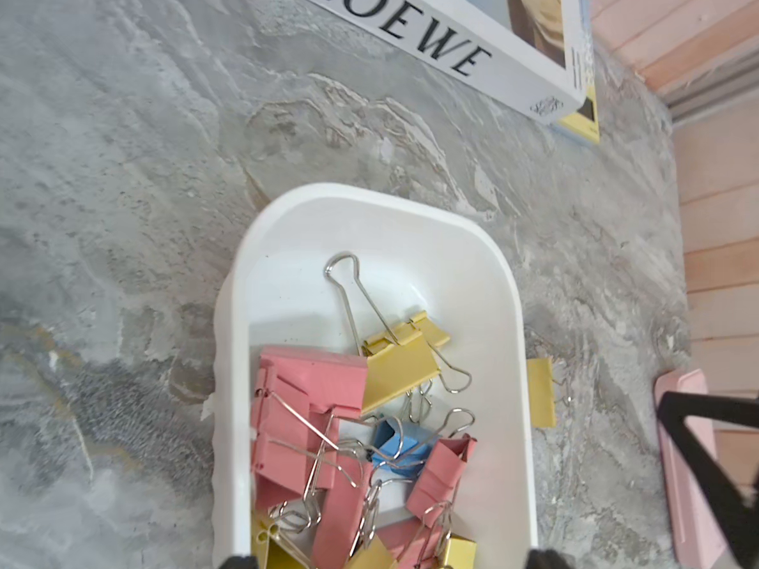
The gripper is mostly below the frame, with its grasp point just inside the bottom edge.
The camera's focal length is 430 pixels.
(1) the depth at the pink clip near (434, 489)? A rough figure will do.
Solution: Seen from the camera, the pink clip near (434, 489) lies at a depth of 0.24 m.
(2) Is the white storage box near (434, 265) less than 0.4 m from the gripper's fingertips? Yes or no?
Solution: yes
(3) Should the hand be moved left or right to match up with the pink clip near (434, 489)?
Solution: Aligning the TCP with the pink clip near (434, 489) requires a shift to the right.
